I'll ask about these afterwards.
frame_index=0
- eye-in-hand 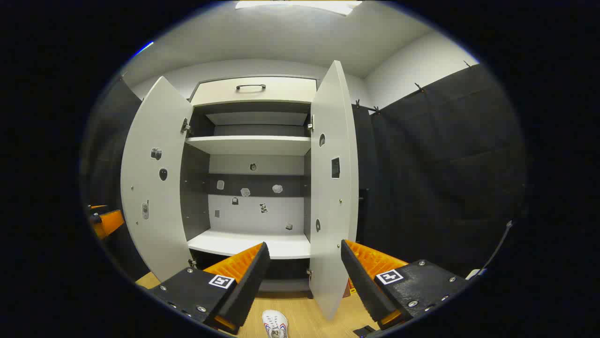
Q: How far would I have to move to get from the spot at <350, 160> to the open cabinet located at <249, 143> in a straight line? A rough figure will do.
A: My estimate is 18 inches.
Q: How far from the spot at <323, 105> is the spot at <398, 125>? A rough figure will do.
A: Somewhere around 34 inches.
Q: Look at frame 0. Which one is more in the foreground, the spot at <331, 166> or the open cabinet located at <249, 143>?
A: The spot at <331, 166> is nearer.
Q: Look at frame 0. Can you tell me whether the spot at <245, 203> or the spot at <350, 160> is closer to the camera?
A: Going with the spot at <350, 160>.
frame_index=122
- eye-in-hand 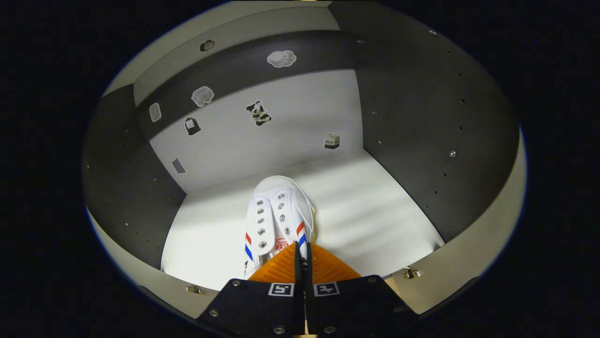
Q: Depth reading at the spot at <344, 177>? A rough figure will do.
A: The camera is 11 inches from the spot at <344, 177>.
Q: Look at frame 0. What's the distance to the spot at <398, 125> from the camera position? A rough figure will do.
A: About 35 inches from the camera.
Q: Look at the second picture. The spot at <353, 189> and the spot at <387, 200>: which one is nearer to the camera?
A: Going with the spot at <387, 200>.
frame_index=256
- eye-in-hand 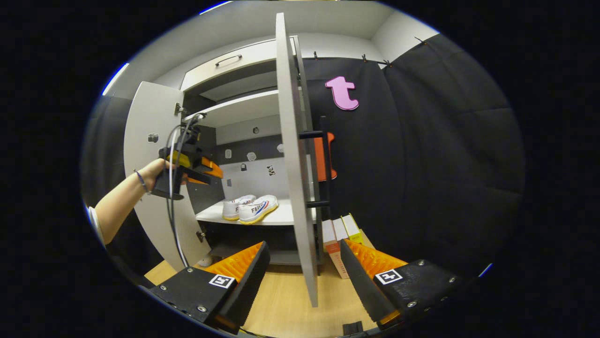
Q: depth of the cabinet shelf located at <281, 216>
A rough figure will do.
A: Close to 20 inches.
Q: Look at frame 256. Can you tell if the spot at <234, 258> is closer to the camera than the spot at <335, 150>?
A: yes
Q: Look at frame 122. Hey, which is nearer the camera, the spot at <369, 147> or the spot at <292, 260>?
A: The spot at <292, 260>.
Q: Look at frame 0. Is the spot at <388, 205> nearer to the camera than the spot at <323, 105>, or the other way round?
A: I'd say the spot at <323, 105>.
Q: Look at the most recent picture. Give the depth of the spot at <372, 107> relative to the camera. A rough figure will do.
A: 28 inches or so.
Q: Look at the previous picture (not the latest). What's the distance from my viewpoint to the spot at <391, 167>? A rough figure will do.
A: Estimated at 9 inches.
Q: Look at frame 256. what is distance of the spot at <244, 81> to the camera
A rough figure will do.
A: It's 21 inches away.
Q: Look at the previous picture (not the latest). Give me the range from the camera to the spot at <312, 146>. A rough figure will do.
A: Estimated at 13 inches.
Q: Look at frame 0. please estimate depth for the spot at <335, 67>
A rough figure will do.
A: Somewhere near 11 inches.
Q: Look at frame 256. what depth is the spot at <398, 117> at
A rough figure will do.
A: Around 27 inches.
